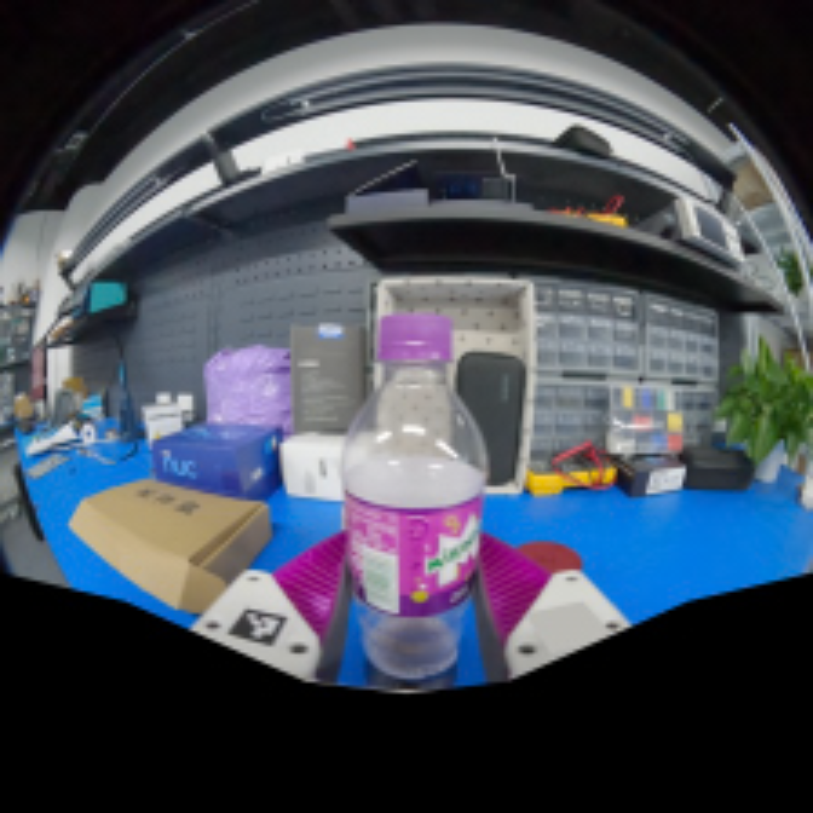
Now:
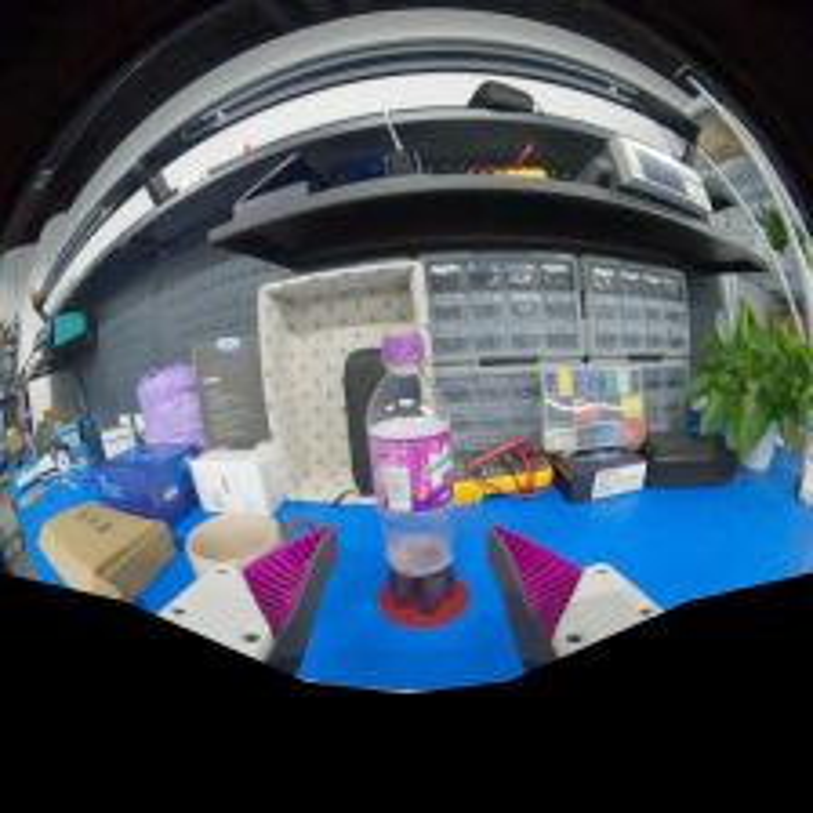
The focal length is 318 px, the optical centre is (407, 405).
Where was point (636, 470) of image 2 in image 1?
[678, 472]
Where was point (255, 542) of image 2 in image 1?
hidden
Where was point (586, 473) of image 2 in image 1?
[643, 472]
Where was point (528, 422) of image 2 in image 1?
[594, 429]
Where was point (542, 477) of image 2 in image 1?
[611, 473]
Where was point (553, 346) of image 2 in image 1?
[617, 366]
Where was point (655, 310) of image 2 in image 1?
[694, 342]
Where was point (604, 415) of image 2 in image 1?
[654, 427]
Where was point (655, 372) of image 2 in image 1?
[690, 395]
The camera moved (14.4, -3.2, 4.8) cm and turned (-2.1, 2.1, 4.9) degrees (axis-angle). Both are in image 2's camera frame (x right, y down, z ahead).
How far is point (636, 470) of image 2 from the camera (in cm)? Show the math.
Match in image 1: (678, 472)
Lens distortion: too large to triangulate
Depth by eye ≈ 37.8 cm
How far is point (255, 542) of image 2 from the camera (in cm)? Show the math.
Match in image 1: hidden, so can't triangulate
Depth by eye ≈ 27.9 cm
